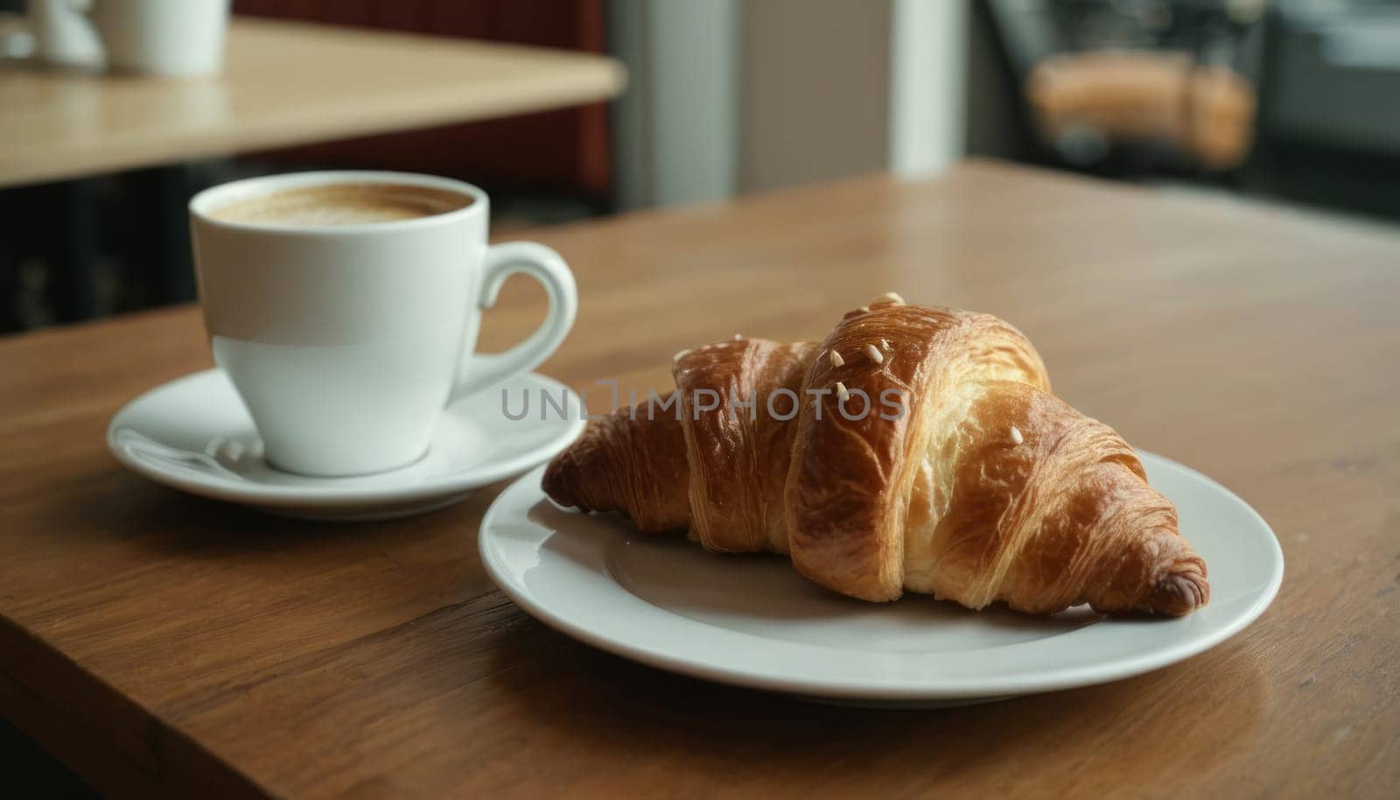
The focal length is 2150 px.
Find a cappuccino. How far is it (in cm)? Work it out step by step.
Location: (343, 203)
Edges: (209, 214), (469, 198)
Size in the image = sqrt((469 - 209)**2 + (214 - 198)**2) = 260 px
Physical size ~ 8.0 cm
Distance from the camera = focal length * physical size / size in the image = 2150 * 8.0 / 260 = 66.2 cm
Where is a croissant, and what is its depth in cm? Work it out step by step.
Location: (896, 466)
Edges: (588, 428), (1204, 562)
Size in the image = sqrt((1204 - 588)**2 + (562 - 428)**2) = 630 px
Physical size ~ 15.5 cm
Distance from the camera = focal length * physical size / size in the image = 2150 * 15.5 / 630 = 52.9 cm
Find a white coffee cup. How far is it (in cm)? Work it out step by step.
Location: (360, 319)
Edges: (206, 322), (573, 317)
Size in the image = sqrt((573 - 206)**2 + (322 - 317)**2) = 367 px
Physical size ~ 10.6 cm
Distance from the camera = focal length * physical size / size in the image = 2150 * 10.6 / 367 = 62.1 cm
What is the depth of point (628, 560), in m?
0.558
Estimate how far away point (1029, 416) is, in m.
0.536
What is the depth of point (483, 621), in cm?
55.5
